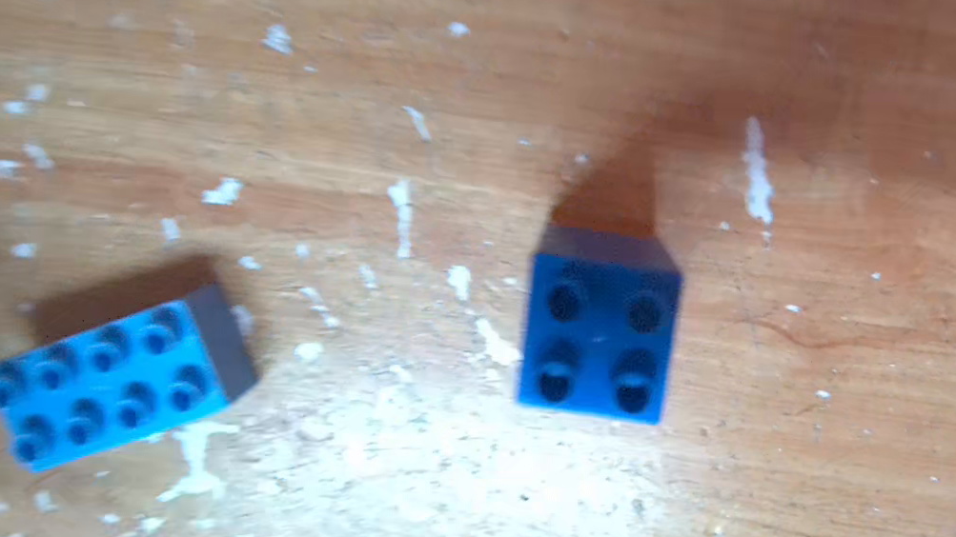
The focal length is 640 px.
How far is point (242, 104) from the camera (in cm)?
18.2
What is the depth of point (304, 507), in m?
0.21
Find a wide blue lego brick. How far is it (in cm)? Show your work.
Pixel: (157, 369)
Opposite edges: (99, 328), (140, 439)
Size in the image = √((140 - 99)² + (439 - 328)²) = 118 px
Actual size ≈ 3.1 cm
Depth = focal length · actual size / size in the image = 640 · 3.1 / 118 = 16.8 cm
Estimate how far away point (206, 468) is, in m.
0.20
